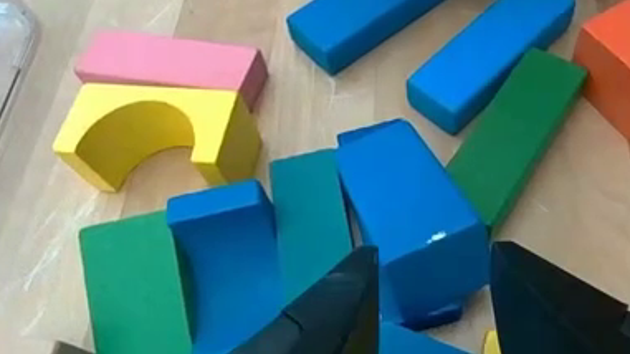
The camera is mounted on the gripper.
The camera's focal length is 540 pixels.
[request] Seen by the camera, which item is not farther left, the yellow arch or the tilted blue block seen at <412, 219>?
[reply] the tilted blue block
[request] If the yellow arch were in the middle of the frame, which direction, left or right, would the camera turn to put the tilted blue block seen at <412, 219> there instead?
[reply] right
[request] Reading the picture as a north-up map, is the yellow arch further south than the tilted blue block seen at <412, 219>?
[reply] no
